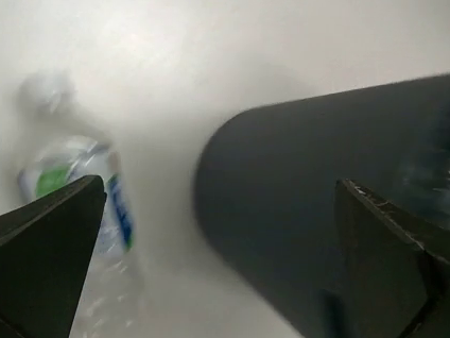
Operator: Distance of the bin at column 304, row 189 from the gripper fingertips? Reply in plain English.
Robot: My estimate: 0.084 meters.
